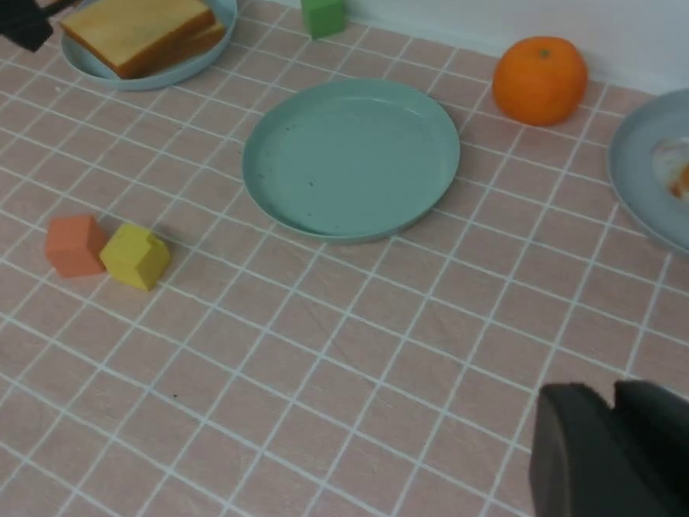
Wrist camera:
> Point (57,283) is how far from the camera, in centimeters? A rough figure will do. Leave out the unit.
57
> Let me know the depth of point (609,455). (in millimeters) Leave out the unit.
90
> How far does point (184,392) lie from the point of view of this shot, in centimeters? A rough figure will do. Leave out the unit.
50
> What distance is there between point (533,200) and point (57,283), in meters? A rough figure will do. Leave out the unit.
0.39
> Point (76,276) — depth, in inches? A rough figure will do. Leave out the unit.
22
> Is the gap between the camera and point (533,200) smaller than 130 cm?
yes
